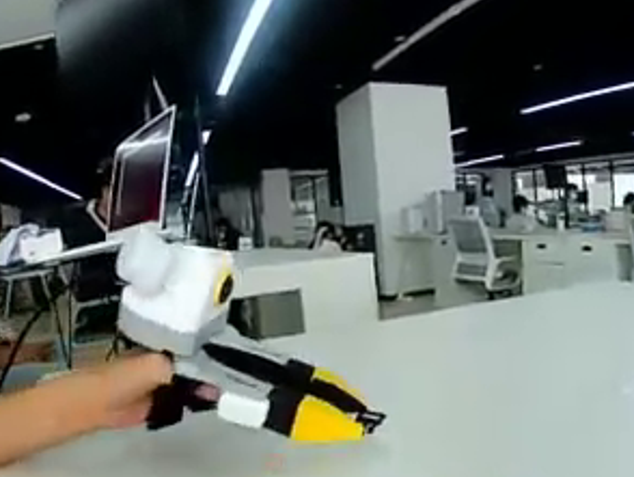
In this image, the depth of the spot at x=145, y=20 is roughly 0.83 meters.
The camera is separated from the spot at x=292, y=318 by 2.30 meters.
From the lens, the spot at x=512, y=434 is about 0.29 meters away.
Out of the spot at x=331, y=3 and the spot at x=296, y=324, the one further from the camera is the spot at x=331, y=3.
